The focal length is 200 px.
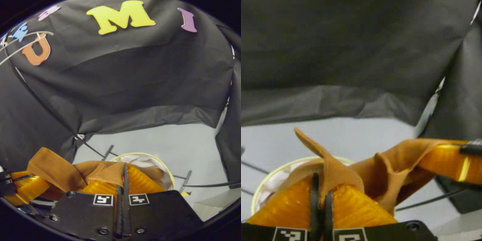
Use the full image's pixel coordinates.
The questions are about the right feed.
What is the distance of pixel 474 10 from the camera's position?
0.718 m

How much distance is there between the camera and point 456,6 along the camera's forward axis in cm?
67.9

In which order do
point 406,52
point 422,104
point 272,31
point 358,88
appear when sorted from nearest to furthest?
point 272,31 < point 406,52 < point 358,88 < point 422,104

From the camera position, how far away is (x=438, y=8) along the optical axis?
67.8 centimetres

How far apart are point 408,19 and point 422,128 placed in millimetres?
998

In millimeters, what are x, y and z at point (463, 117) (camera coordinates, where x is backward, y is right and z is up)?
(-1068, 614, -3)

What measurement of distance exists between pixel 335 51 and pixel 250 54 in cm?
35.8

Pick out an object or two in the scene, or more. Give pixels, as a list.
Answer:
- brown cloth (387,167)

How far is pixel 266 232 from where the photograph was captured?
0.068 meters

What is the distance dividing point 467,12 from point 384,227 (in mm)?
1041

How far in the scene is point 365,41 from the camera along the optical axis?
2.546 ft

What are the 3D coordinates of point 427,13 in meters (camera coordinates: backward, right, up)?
(-0.697, 0.313, 0.501)

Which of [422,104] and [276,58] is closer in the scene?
[276,58]

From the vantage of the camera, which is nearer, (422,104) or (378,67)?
(378,67)

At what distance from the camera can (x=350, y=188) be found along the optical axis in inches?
5.22

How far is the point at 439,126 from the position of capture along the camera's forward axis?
4.049 feet

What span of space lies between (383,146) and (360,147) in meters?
0.165

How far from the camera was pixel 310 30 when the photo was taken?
645mm
